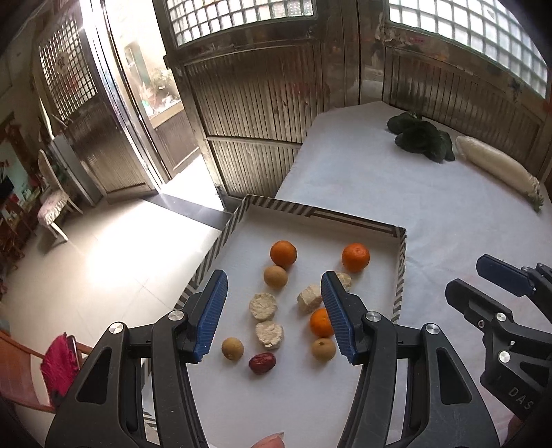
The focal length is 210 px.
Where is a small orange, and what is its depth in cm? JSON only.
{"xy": [355, 257], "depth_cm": 22.4}
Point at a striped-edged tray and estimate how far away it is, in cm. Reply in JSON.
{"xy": [259, 201], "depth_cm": 30.1}
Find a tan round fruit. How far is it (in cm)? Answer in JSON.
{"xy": [323, 349], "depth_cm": 17.3}
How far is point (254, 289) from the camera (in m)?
0.244
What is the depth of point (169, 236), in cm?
137.8
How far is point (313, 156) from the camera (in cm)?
40.5
